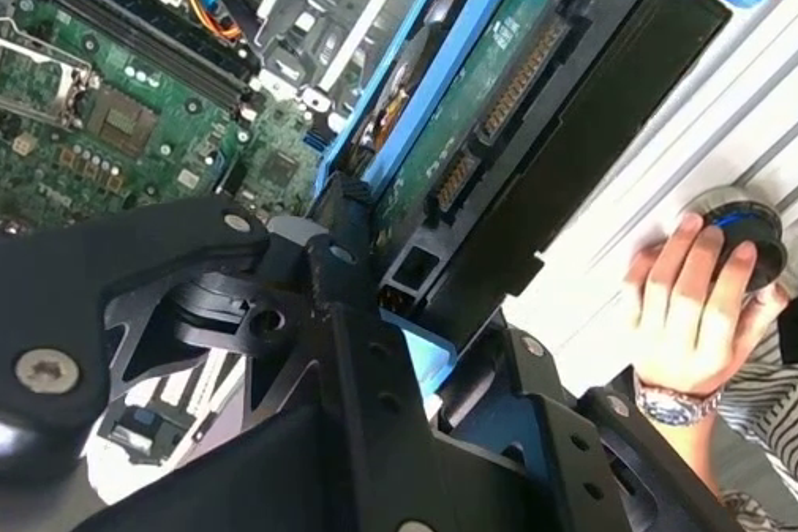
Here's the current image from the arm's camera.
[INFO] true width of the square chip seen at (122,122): 4.2 cm
